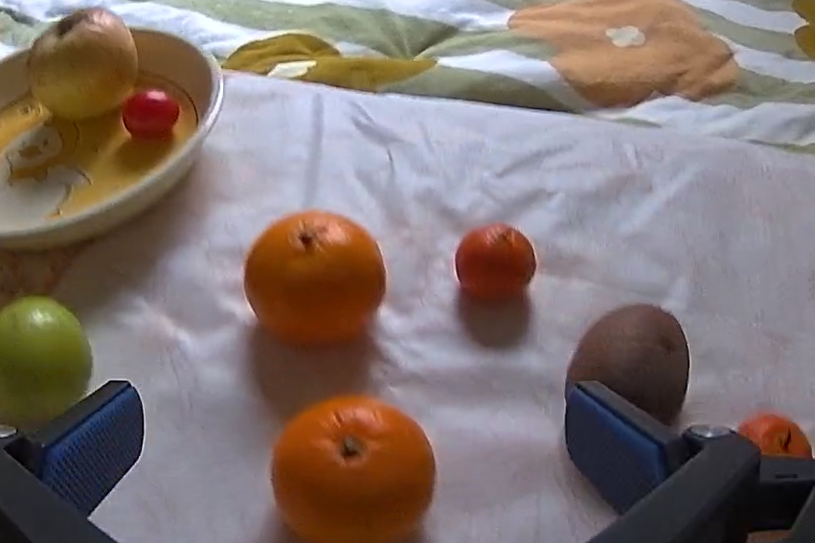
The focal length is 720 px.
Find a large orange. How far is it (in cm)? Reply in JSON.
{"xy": [352, 473], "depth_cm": 22.6}
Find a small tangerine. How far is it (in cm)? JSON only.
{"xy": [496, 260], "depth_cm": 31.2}
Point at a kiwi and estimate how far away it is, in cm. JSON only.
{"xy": [630, 358], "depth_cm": 25.9}
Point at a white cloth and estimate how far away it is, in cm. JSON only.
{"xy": [724, 246], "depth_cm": 33.8}
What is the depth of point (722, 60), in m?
0.777
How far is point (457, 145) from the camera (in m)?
0.401
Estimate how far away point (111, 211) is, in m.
0.336
